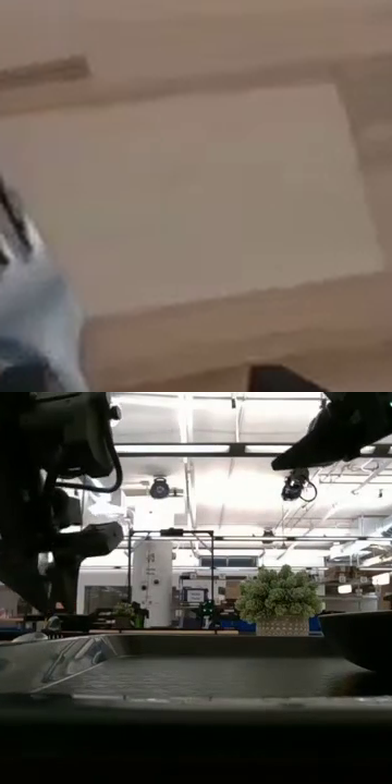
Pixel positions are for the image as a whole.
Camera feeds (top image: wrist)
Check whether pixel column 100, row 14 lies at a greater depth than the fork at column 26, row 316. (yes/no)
yes

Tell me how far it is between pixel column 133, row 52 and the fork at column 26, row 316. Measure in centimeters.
They're about 6.0 centimeters apart.

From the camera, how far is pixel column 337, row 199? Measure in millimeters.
173 millimeters or so.

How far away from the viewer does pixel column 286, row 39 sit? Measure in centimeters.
Somewhere near 18.2 centimeters.

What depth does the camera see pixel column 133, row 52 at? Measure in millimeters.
The depth is 173 millimeters.

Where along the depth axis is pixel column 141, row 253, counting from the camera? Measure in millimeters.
The depth is 160 millimeters.

